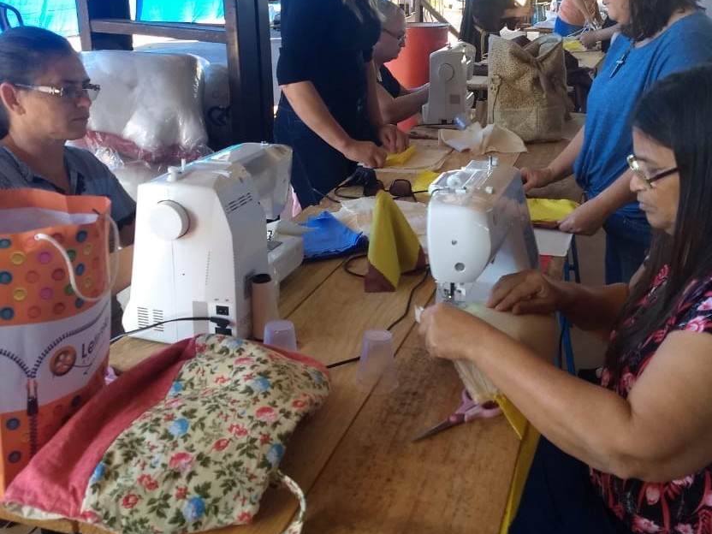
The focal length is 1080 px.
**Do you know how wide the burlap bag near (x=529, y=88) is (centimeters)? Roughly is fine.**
28 centimeters.

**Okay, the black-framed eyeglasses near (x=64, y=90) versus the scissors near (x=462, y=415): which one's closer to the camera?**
The scissors.

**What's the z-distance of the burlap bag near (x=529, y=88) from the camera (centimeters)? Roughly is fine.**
305 centimeters.

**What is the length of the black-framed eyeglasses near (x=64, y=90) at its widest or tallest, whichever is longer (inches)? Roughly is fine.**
7 inches.

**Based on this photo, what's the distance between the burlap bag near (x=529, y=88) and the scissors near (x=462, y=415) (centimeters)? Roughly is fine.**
164 centimeters.

